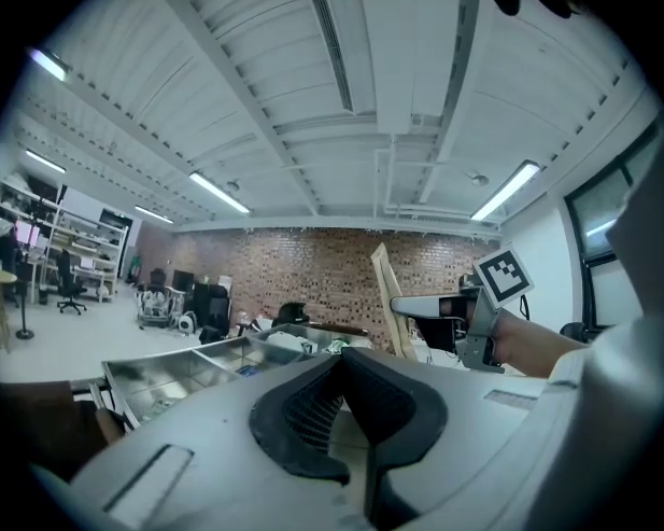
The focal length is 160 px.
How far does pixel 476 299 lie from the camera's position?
16.2 cm

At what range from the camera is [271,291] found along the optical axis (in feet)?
9.097

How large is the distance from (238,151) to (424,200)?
2.643 metres

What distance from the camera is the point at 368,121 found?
4.009ft

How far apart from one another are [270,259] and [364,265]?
1.691 m

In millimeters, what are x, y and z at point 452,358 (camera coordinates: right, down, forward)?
(1543, 1193, 1629)

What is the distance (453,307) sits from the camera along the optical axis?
0.575 feet

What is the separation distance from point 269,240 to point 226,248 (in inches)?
44.37

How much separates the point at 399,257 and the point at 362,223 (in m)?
0.830

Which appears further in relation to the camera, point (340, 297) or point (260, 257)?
point (260, 257)

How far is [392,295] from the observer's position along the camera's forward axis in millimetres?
246

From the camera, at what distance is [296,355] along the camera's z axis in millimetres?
434

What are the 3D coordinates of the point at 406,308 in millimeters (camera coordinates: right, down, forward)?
(103, 60, 210)

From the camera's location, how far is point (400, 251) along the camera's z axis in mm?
2495

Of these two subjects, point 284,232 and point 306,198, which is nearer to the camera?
point 306,198

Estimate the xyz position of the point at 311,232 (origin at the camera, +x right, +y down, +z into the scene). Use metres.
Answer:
(-0.365, -0.595, 2.842)

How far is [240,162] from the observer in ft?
6.213

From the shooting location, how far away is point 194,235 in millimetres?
3527

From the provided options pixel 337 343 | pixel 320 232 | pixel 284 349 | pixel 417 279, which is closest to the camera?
pixel 284 349

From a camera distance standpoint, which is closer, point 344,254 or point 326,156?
point 326,156

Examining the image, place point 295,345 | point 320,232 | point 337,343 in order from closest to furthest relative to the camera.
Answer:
point 295,345 → point 337,343 → point 320,232

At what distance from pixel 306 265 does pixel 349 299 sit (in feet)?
3.029

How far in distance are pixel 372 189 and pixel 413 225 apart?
85.1 cm
